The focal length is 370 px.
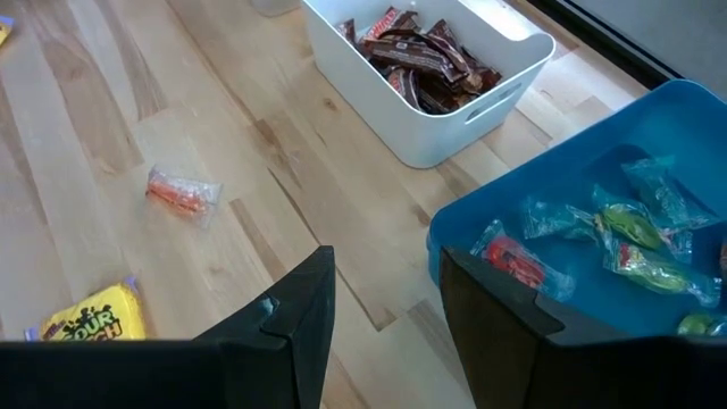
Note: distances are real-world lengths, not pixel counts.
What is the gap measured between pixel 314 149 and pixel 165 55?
0.21 metres

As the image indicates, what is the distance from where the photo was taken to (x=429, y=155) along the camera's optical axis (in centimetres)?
30.0

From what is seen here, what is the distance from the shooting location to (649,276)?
10.43 inches

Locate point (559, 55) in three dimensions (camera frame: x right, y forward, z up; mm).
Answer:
(209, 389, 156)

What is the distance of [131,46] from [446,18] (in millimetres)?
337

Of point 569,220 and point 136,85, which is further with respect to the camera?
point 136,85

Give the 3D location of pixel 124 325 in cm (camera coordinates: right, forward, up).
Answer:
(-16.5, 25.5, -8.6)

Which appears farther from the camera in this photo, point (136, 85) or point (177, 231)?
point (136, 85)

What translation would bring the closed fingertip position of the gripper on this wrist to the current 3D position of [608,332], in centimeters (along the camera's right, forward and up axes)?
(3.1, -4.7, -0.4)

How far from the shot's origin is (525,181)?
0.27 metres

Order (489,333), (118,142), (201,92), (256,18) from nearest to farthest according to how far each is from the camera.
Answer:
(489,333) < (118,142) < (201,92) < (256,18)

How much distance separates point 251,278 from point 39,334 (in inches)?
5.95

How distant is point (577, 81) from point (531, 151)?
0.11 meters

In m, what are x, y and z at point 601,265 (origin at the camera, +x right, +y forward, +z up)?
(0.183, 0.281, -0.048)

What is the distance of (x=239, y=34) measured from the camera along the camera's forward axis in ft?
1.33

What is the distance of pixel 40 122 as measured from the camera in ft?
1.15

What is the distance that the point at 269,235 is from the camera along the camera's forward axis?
296 millimetres

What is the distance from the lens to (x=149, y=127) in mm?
347

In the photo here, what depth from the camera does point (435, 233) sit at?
0.809 feet

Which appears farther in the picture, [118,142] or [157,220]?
[118,142]

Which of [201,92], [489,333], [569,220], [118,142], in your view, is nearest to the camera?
[489,333]

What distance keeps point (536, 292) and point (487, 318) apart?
0.01 metres

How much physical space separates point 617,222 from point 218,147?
34.2cm

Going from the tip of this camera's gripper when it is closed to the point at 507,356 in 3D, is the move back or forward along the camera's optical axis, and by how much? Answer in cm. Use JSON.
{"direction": "back", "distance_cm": 3.8}

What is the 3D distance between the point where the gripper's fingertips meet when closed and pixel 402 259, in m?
0.18

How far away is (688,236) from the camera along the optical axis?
11.00 inches

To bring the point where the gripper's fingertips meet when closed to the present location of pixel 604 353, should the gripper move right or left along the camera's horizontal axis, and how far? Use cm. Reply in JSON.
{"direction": "right", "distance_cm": 2.1}
